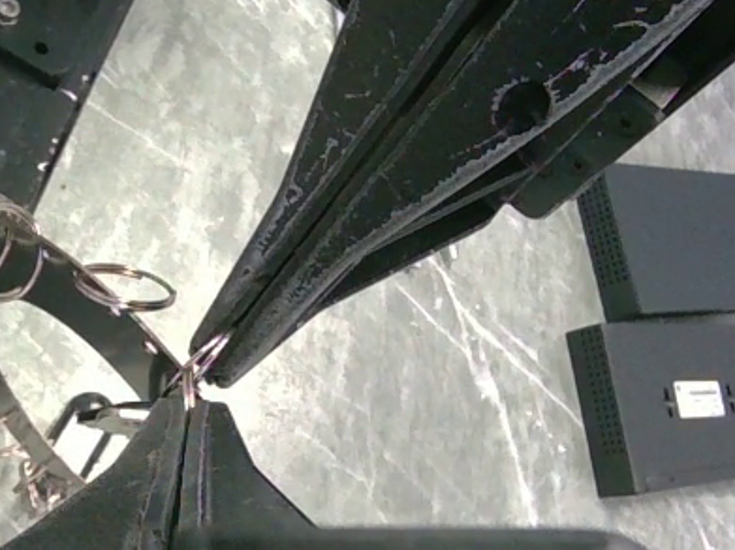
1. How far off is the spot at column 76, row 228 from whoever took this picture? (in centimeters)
about 34.5 cm
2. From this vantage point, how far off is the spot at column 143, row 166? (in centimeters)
about 37.5 cm
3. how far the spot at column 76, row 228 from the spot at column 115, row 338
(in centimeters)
about 18.9 cm
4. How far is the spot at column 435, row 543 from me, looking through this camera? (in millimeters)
about 35 mm
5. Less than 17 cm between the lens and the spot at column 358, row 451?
no
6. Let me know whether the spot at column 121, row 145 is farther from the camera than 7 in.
yes
